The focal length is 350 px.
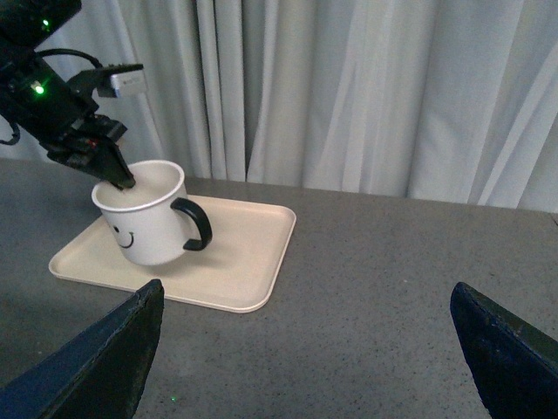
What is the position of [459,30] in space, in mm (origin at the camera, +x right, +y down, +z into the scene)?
(233, -238, 445)

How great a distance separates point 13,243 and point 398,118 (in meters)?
0.625

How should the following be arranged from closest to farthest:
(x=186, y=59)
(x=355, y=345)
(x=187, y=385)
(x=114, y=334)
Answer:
(x=114, y=334) → (x=187, y=385) → (x=355, y=345) → (x=186, y=59)

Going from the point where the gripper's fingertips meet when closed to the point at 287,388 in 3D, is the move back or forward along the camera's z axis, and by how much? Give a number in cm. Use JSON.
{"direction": "forward", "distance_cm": 22.4}

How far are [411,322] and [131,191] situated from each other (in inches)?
14.19

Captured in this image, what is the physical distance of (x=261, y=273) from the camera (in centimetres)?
45.6

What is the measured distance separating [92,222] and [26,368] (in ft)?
0.874

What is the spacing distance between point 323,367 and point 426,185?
0.373 metres

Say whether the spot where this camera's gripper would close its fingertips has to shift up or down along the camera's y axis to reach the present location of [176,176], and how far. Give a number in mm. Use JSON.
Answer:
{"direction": "up", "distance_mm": 66}

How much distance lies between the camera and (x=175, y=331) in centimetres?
37.9

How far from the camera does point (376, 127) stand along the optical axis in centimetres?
55.6

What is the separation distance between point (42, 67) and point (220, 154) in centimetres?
35.0

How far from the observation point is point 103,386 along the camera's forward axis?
0.233ft

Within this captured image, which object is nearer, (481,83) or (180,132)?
(481,83)

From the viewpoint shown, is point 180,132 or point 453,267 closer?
point 453,267

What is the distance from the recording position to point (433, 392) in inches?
12.51

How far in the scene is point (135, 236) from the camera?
377 mm

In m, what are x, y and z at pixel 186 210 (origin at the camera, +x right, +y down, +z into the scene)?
(-0.100, -0.003, 0.372)

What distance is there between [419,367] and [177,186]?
0.309m

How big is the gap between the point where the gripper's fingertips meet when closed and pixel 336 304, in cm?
32.7

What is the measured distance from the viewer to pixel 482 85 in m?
0.462

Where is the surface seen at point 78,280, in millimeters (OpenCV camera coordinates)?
(-258, 86, 444)

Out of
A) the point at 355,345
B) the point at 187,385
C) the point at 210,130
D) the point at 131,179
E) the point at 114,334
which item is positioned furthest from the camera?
the point at 210,130

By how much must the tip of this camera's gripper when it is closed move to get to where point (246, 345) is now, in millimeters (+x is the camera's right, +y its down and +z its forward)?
(-43, 116, 264)

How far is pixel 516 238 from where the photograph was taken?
0.513 metres

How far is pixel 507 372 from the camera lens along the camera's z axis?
0.077 meters

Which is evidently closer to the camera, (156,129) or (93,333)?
(93,333)
